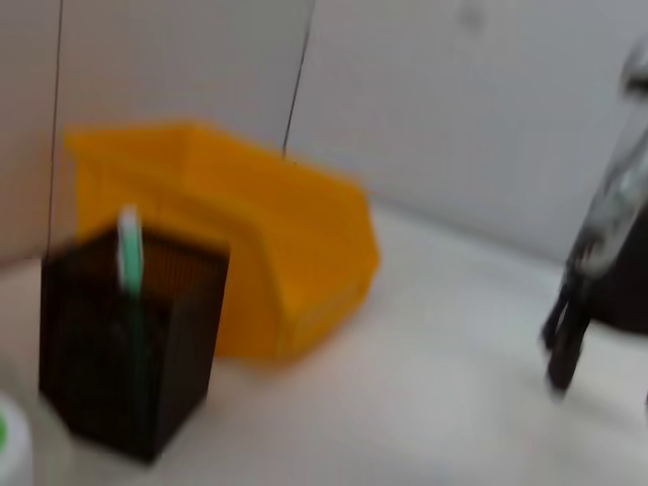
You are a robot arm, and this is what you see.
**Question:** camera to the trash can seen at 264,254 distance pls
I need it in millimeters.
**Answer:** 413 mm

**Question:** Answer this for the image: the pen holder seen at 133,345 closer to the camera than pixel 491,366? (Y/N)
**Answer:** Y

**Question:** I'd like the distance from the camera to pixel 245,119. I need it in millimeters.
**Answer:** 751 mm

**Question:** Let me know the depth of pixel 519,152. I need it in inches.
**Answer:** 30.0 in

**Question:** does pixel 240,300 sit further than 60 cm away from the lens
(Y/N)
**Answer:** N

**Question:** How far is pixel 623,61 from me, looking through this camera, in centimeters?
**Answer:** 70.0 cm

